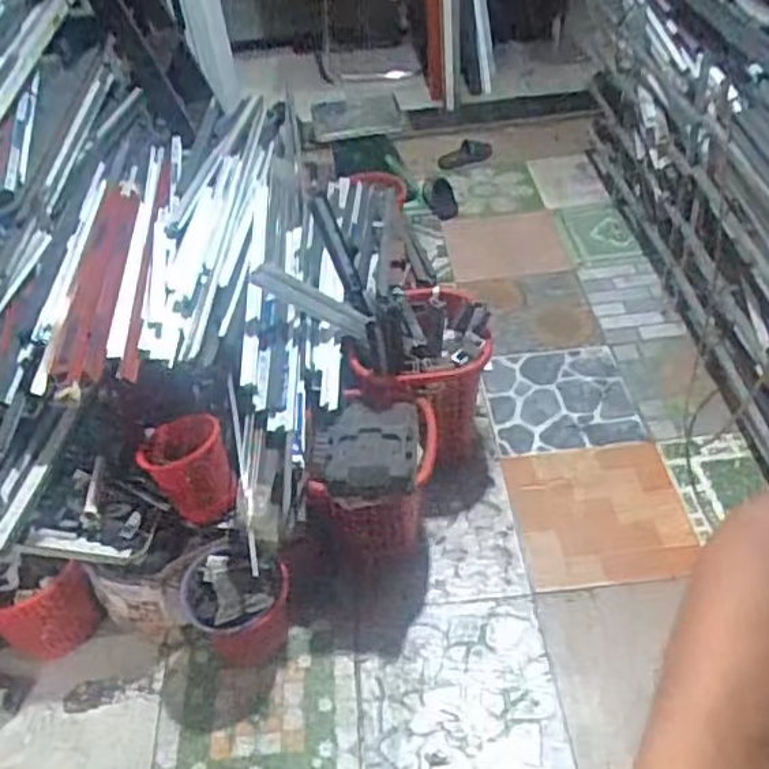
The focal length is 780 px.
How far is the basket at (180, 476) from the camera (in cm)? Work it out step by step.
Edge pixels: (175, 418), (205, 525)
Real size ≈ 22.6 cm
Size in pixels = sqrt((205 - 175)^2 + (525 - 418)^2) = 111 px
Depth = focal length * real size / size in pixels = 780 * 22.6 / 111 = 158.8 cm
